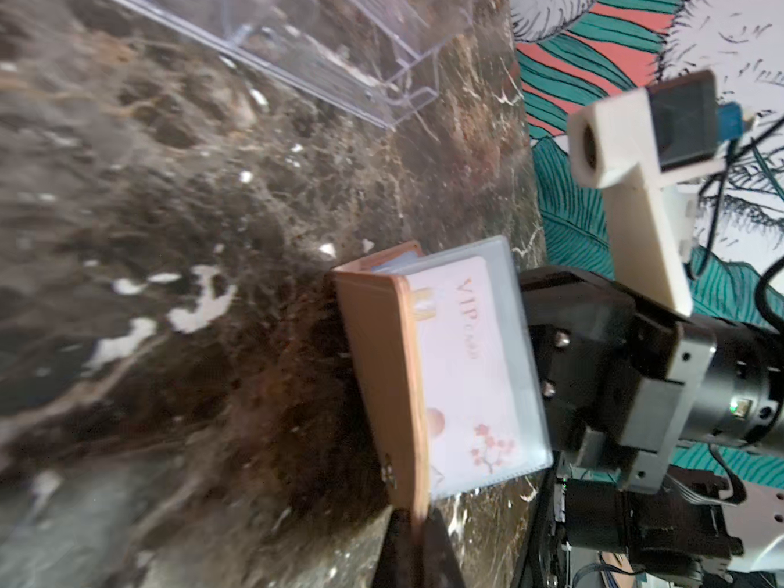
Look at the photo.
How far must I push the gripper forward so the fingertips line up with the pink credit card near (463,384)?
Around 0.042 m.
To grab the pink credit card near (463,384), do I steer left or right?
Right.
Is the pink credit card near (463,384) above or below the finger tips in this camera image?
Above.
